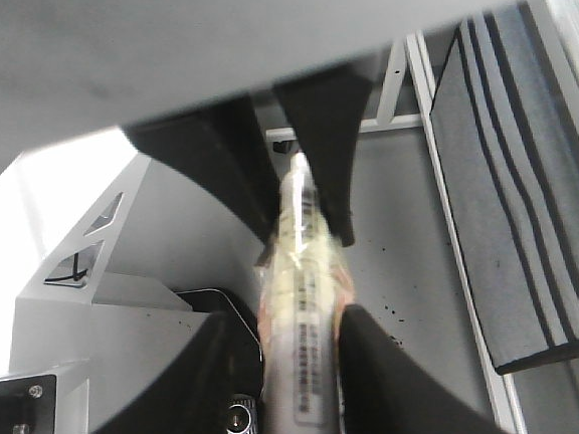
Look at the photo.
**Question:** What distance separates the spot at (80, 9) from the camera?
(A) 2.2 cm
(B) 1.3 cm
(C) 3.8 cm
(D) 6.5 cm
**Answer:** D

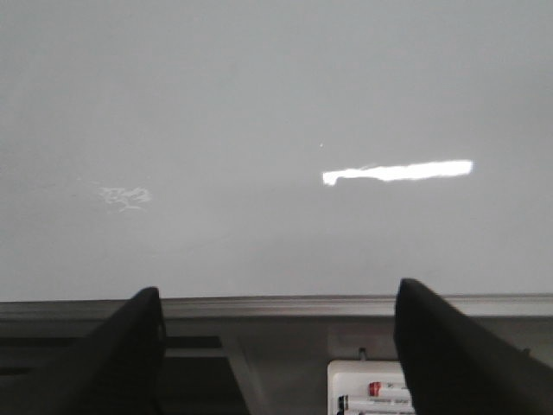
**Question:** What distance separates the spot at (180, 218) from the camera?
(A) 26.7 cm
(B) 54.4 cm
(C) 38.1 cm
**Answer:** C

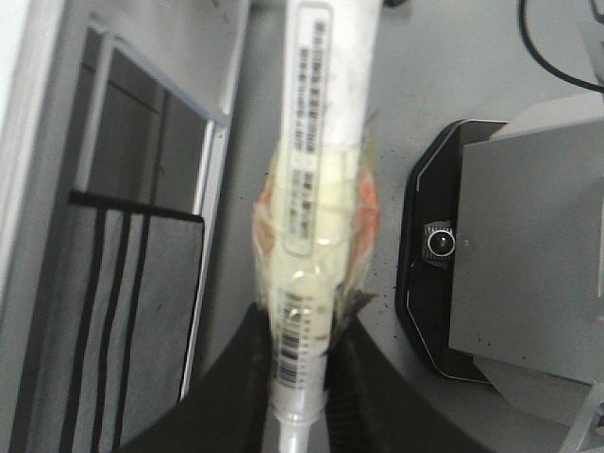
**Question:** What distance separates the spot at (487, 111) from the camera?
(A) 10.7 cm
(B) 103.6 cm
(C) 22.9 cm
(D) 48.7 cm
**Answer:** B

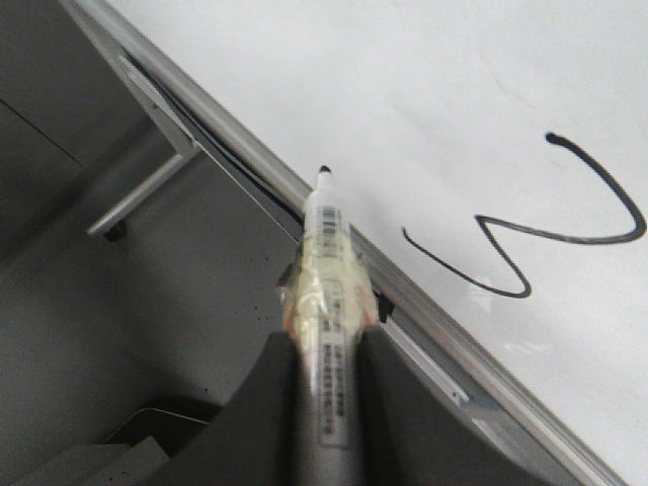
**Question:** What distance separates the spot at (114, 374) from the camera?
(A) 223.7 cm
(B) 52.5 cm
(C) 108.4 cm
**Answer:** C

